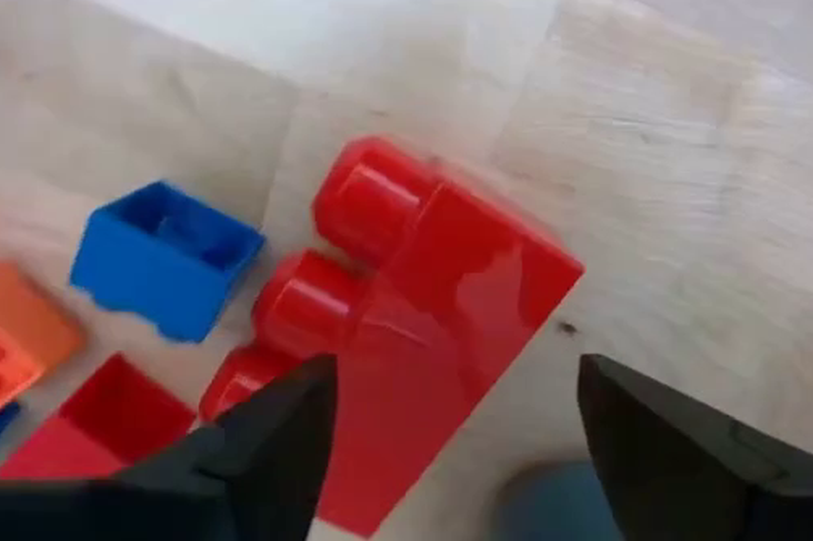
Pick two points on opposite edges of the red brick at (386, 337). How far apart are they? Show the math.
True size ≈ 5.7 cm
Opposite edges: (285, 260), (475, 406)
Size in pixels = √((475 − 285)² + (406 − 260)²) = 240 px
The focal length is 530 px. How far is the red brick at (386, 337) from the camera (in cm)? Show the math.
Depth = focal length × true size / size in pixels = 530 × 5.7 / 240 = 12.6 cm
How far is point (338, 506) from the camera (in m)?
0.14
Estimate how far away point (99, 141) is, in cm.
13.0
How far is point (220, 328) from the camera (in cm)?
15.1
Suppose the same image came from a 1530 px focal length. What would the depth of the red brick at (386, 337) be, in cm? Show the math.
Depth = focal length × true size / size in pixels = 1530 × 5.7 / 240 = 36.3 cm
